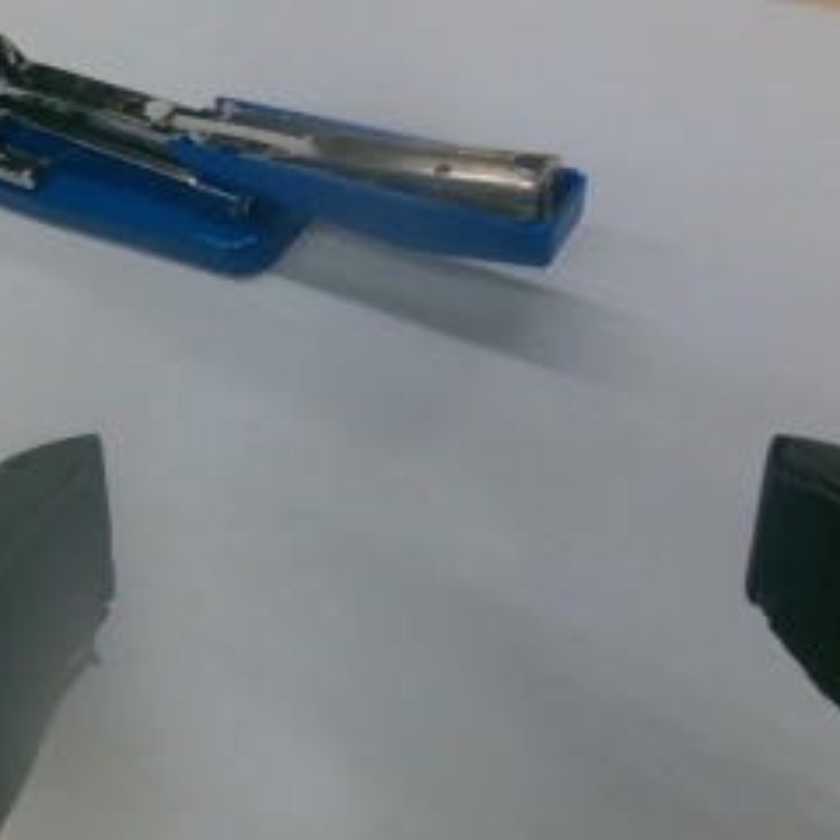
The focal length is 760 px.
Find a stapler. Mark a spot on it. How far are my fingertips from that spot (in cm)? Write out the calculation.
Where the fingertips would meet: at (419, 463), depth ≈ 11.2 cm
Stapler: at (197, 183), depth ≈ 22.1 cm
Ahead = object depth - fingertip depth = 22.1 - 11.2 = 10.9 cm
Right of the fingertips ≈ -5.6 cm
Down from the fingertips ≈ -7.5 cm
Straight-line distance = sqrt(ahead^2 + right^2 + down^2) = sqrt(10.9^2 + (-5.6)^2 + (-7.5)^2) = 14.4 cm
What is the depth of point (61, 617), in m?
0.080
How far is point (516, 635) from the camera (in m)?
0.150
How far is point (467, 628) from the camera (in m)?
0.153
